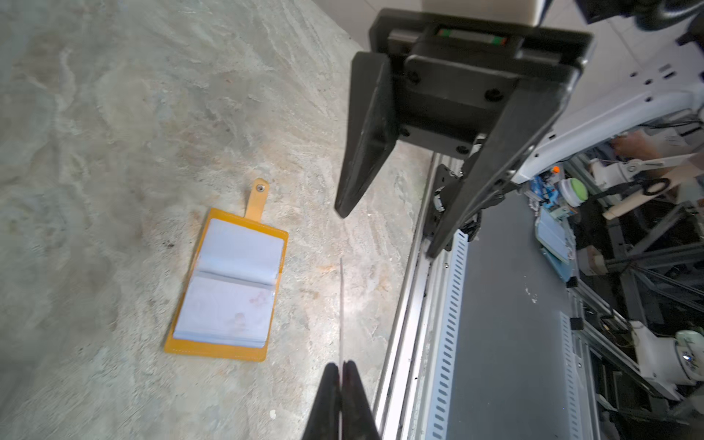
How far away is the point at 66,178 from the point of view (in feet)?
0.861

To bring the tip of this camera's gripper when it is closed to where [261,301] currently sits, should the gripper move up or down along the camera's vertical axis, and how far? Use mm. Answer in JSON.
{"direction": "down", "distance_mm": 26}

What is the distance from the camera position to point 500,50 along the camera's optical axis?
10.8 centimetres

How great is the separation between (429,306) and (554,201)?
63.6cm

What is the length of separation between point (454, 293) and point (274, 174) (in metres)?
0.388

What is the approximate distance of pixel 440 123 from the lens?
15.5 cm

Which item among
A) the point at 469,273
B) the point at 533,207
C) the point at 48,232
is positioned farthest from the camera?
the point at 533,207

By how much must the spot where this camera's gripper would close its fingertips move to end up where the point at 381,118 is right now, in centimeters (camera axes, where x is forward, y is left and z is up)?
(4.8, -2.5, 11.4)

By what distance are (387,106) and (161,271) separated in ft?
0.932

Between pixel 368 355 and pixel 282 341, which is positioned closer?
pixel 282 341

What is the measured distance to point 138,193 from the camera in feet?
0.945

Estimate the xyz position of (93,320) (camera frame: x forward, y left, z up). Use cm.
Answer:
(23.8, 23.9, -7.7)

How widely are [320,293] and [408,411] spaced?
8.08 inches

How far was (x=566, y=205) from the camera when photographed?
76.2cm

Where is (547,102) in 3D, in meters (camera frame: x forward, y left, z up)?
(0.098, -0.083, 0.049)

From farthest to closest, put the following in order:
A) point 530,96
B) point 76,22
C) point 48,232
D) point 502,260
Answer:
1. point 502,260
2. point 76,22
3. point 48,232
4. point 530,96

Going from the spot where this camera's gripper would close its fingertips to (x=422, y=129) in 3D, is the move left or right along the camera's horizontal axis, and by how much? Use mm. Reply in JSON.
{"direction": "right", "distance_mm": 55}

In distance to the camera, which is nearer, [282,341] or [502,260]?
[282,341]

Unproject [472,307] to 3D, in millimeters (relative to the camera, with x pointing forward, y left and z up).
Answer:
(485, -264, -135)

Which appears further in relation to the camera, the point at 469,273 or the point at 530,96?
the point at 469,273

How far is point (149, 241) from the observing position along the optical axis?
0.915 ft

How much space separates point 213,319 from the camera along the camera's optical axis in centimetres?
27.6

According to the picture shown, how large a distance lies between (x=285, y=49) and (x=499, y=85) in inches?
19.23

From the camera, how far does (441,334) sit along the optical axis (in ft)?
1.400

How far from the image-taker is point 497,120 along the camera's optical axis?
105 mm

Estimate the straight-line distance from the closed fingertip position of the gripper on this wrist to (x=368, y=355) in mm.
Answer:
292

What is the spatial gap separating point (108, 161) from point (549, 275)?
0.934 meters
